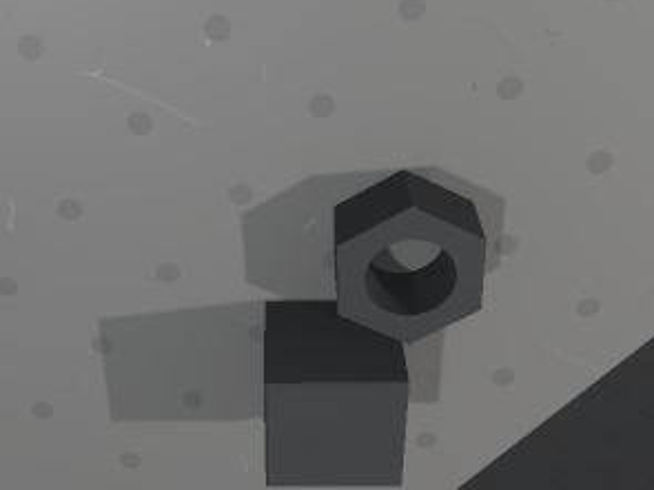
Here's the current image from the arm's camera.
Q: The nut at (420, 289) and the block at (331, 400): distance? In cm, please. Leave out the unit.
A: 4.1
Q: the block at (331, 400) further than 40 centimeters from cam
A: no
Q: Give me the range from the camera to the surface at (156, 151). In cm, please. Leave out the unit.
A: 26.1
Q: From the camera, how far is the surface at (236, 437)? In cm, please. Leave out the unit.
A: 31.8
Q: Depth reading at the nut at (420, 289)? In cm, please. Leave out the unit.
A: 27.7
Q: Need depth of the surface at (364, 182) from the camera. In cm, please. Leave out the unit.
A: 26.9
